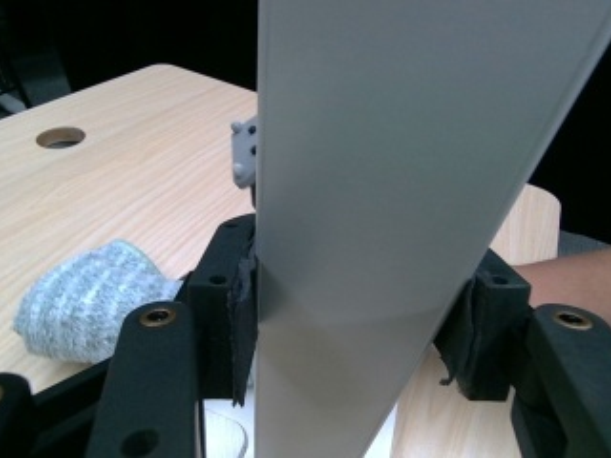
1. From the point at (413, 111), how far is the point at (176, 107)? Report lengths in cm. Just the number.
53.4
2. Distance of the point at (193, 132) from the lens? Report lengths in cm. Just the number.
49.6
3. Camera-to-point at (176, 107) range? Report lengths in cm. Just the number.
54.2
4. What's the range from the camera to the point at (163, 119)? Report lengths in cm. Just the number.
51.4
